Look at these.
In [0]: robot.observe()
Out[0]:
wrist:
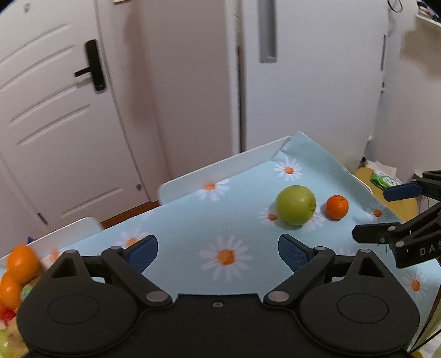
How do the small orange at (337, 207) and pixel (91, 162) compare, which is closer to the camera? The small orange at (337, 207)
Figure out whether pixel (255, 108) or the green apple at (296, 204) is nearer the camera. The green apple at (296, 204)
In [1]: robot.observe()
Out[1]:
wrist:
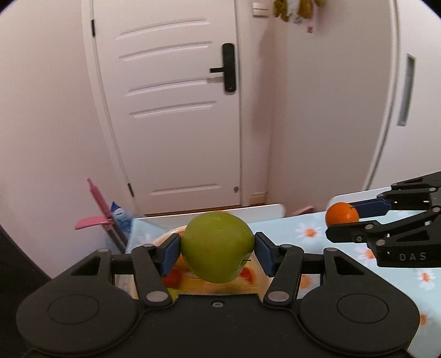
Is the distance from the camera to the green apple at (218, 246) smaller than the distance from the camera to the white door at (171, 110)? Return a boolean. True
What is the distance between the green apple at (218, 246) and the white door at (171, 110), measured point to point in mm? 1087 mm
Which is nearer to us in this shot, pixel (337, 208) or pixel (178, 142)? Pixel (337, 208)
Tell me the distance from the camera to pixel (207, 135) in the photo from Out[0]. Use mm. 518 mm
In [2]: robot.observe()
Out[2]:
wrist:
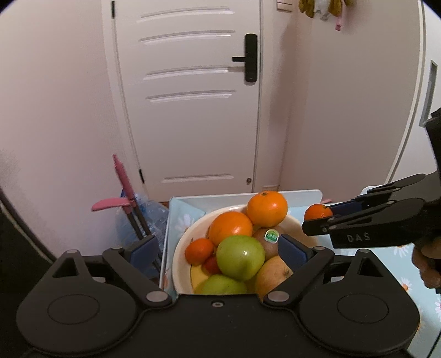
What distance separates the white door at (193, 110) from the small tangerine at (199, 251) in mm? 991 mm
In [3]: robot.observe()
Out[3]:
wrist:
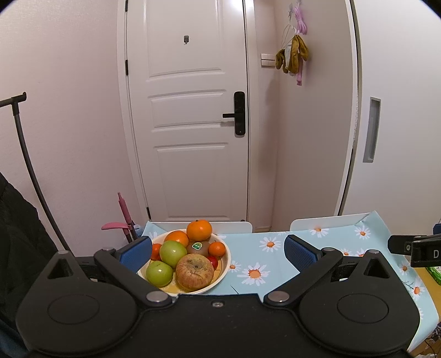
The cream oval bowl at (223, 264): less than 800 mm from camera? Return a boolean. True
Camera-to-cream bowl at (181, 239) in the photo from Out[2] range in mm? 273 mm
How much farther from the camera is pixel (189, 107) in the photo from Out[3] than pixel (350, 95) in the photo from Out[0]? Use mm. 640 mm
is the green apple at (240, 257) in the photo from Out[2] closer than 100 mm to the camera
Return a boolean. False
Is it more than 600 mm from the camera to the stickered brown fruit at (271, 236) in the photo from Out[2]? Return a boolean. False
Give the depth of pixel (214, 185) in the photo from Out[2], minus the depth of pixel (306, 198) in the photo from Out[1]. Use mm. 580 mm
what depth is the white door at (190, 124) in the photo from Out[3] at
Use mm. 1258 mm
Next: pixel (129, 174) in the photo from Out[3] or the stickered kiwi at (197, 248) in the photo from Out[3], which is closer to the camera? The stickered kiwi at (197, 248) in the photo from Out[3]
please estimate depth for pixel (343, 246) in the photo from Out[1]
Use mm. 315 mm
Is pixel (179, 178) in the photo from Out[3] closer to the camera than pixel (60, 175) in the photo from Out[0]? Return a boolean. False
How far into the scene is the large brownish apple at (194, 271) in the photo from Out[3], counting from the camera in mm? 344 mm
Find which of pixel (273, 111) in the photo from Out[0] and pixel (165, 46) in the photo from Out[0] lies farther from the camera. Pixel (165, 46) in the photo from Out[0]
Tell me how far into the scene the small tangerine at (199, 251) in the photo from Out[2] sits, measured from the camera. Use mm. 253 mm
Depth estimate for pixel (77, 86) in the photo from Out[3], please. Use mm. 709 mm
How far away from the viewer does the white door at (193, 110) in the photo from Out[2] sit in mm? 1085 mm
